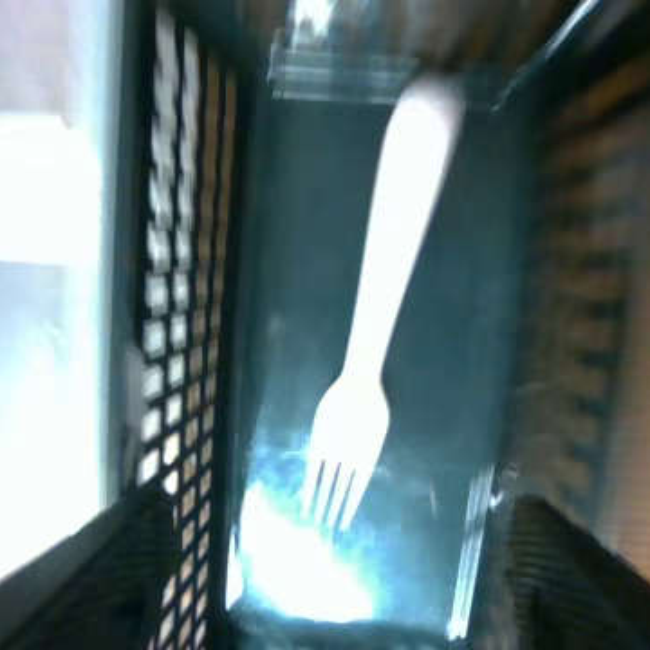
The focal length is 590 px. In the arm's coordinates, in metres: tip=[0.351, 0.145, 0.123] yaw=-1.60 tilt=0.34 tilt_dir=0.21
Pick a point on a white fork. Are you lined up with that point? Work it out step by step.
White fork: at (352, 416)
Spot straight below the gripper: (367, 380)
Offset right in the image ≈ -0.006 m
Offset up in the image ≈ -0.014 m
Image right, in the arm's axes = (cos(yaw), sin(yaw)) = (cos(-1.60), sin(-1.60)) = (-0.029, -1.000)
Image up, in the arm's axes = (-sin(yaw), cos(yaw)) = (1.000, -0.029)
Move = offset right * image right + offset up * image up = -0.006 * (-0.029, -1.000) + (-0.014) * (1.000, -0.029) = (-0.014, 0.006) m
New position = tip + move = (0.351, 0.145) + (-0.014, 0.006) = (0.337, 0.151) m
Distance to move = sqrt((-0.014)^2 + 0.006^2) = 0.015 m
Lined up (within 0.02 m)? 0.015 < 0.02, so yes
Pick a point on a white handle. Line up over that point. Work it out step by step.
White handle: at (421, 134)
Spot straight below the gripper: (367, 380)
Offset right in the image ≈ 0.018 m
Offset up in the image ≈ 0.091 m
Image right, in the arm's axes = (cos(yaw), sin(yaw)) = (cos(-1.60), sin(-1.60)) = (-0.029, -1.000)
Image up, in the arm's axes = (-sin(yaw), cos(yaw)) = (1.000, -0.029)
Move = offset right * image right + offset up * image up = 0.018 * (-0.029, -1.000) + 0.091 * (1.000, -0.029) = (0.090, -0.021) m
New position = tip + move = (0.351, 0.145) + (0.090, -0.021) = (0.441, 0.124) m
Distance to move = sqrt(0.090^2 + (-0.021)^2) = 0.092 m
Lined up before moving (within 0.02 m)? 0.092 >= 0.02, so no
